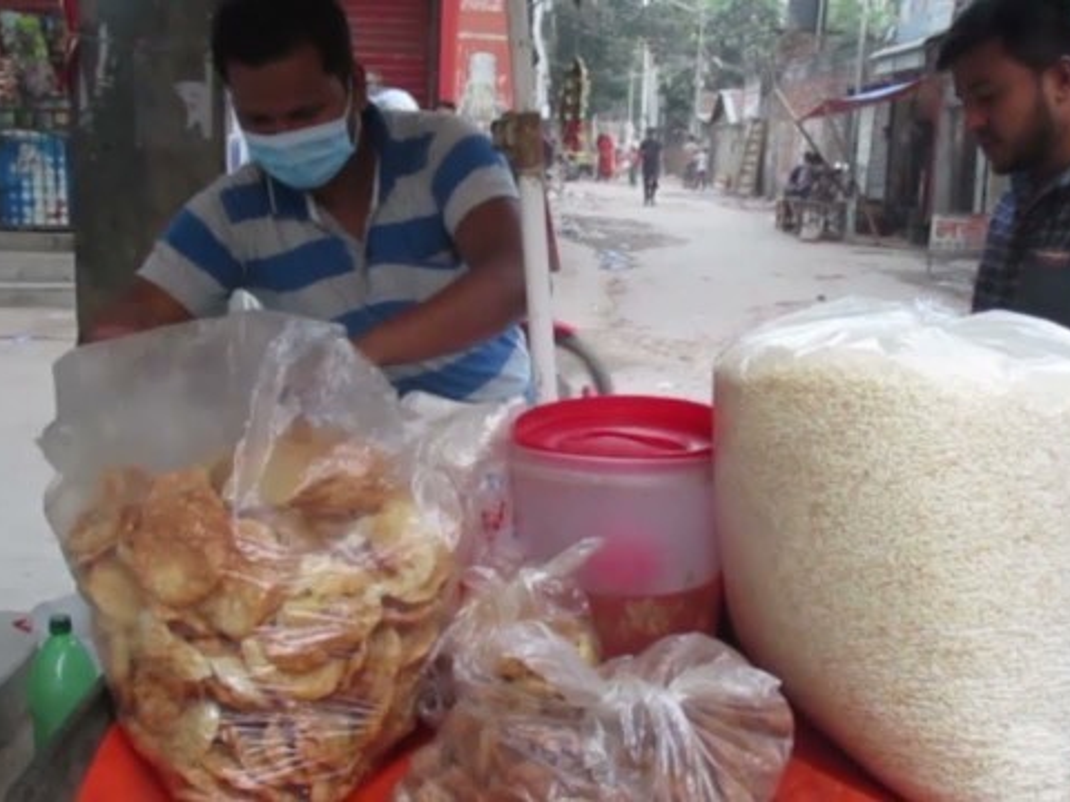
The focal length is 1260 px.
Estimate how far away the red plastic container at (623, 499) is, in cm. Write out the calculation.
Edge pixels: (615, 394), (615, 656)
Physical size ≈ 24.0 cm
Apparent size = 656 − 394 = 262 px
Depth = focal length × physical size ÷ apparent size = 1260 × 24.0 ÷ 262 = 115.4 cm
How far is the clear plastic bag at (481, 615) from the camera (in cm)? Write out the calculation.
Edge pixels: (600, 538), (424, 722)
Physical size ≈ 22.3 cm
Apparent size = √((600 − 424)² + (722 − 538)²) = 255 px
Depth = focal length × physical size ÷ apparent size = 1260 × 22.3 ÷ 255 = 110.2 cm
